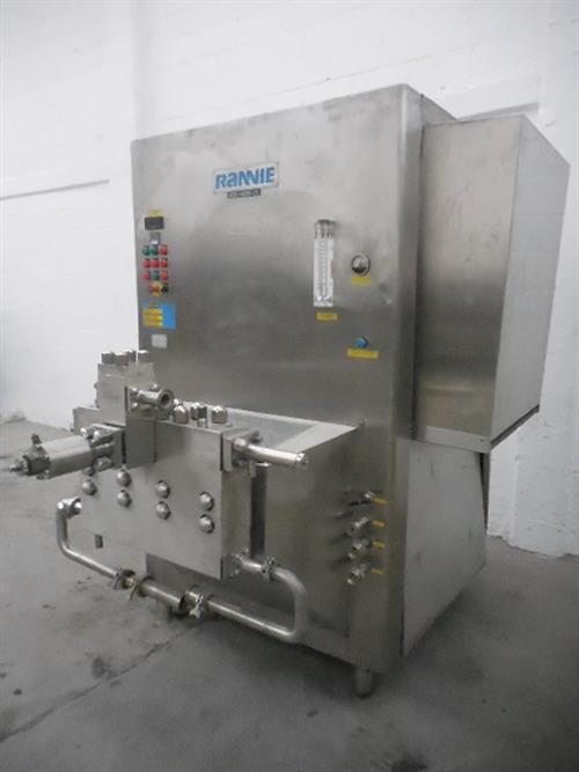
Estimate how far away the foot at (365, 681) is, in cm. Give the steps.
Opposite edges: (364, 668), (364, 698)
Actual span ≈ 9.8 cm
Apparent span = 698 - 668 = 30 px
Focal length ≈ 560 px
Depth = focal length × actual span / apparent span = 560 × 9.8 / 30 = 182.9 cm
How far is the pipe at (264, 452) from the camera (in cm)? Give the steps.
Opposite edges: (231, 444), (305, 463)
Actual span ≈ 16.3 cm
Apparent span = √((305 - 231)² + (463 - 444)²) = 76 px
Depth = focal length × actual span / apparent span = 560 × 16.3 / 76 = 120.1 cm
